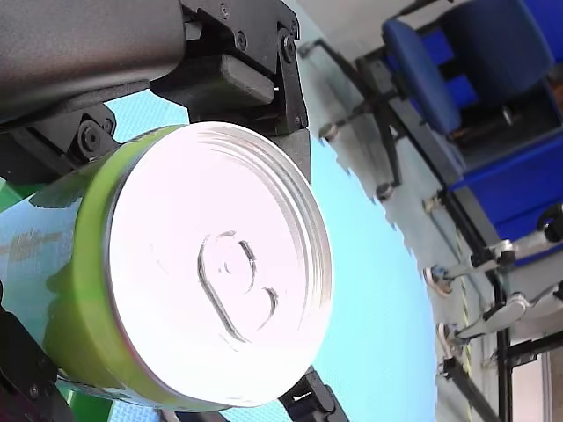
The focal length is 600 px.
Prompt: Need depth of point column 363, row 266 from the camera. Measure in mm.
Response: 674

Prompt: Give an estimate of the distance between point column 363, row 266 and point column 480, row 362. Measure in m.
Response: 2.103

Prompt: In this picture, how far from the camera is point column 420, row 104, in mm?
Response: 1842

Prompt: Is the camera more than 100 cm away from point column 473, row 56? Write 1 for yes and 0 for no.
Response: 1

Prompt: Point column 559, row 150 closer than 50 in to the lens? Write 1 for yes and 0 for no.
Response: 0

